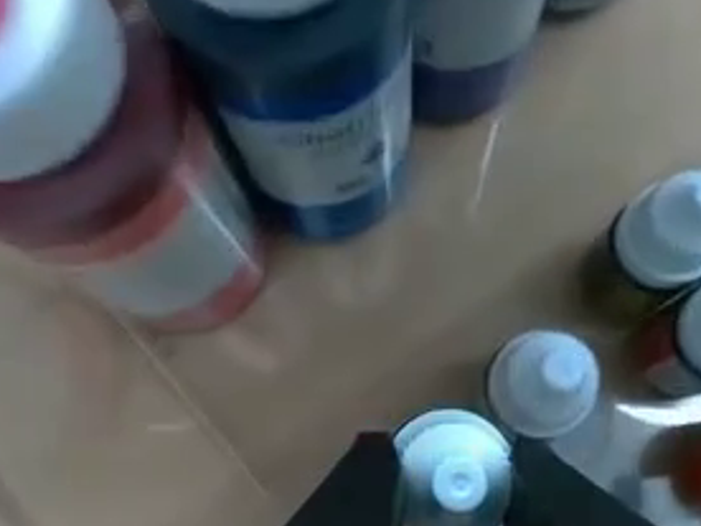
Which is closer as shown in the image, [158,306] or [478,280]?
[158,306]

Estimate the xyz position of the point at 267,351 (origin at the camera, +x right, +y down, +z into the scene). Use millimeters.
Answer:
(-17, 19, 173)

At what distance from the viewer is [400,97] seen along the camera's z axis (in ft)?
0.426

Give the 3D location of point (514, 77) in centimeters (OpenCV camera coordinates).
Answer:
(3.5, -3.9, 17.6)

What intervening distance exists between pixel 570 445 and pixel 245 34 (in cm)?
10.7

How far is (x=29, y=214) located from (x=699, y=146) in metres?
0.141

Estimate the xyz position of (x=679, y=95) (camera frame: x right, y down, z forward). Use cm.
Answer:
(7.3, -3.7, 18.2)

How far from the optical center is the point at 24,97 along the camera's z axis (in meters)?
0.083

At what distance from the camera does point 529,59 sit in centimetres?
18.7

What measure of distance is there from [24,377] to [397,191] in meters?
0.087

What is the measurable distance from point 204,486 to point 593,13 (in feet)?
0.441

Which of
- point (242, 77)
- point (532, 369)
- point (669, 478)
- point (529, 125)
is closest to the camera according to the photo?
point (242, 77)

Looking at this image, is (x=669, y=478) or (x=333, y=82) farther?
(x=669, y=478)

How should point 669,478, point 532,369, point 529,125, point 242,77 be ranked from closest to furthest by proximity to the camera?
point 242,77 < point 532,369 < point 669,478 < point 529,125

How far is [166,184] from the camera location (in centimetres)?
10.6

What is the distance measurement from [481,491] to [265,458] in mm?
83

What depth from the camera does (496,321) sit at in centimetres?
17.2

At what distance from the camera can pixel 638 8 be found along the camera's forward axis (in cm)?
18.8

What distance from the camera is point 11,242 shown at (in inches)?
4.14

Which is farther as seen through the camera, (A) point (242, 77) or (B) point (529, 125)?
(B) point (529, 125)

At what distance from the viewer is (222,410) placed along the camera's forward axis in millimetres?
171

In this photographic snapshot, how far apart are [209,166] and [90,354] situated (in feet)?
0.239

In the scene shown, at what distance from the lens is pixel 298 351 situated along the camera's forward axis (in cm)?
17.3
